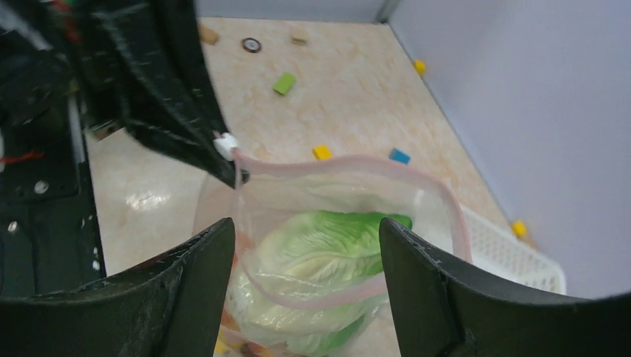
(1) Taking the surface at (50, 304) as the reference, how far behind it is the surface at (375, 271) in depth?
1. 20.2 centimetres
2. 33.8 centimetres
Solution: 1.
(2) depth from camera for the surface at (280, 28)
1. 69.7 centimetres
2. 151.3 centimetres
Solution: 1.
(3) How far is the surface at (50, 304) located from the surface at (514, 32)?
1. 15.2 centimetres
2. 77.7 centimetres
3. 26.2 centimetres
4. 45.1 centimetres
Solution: 2.
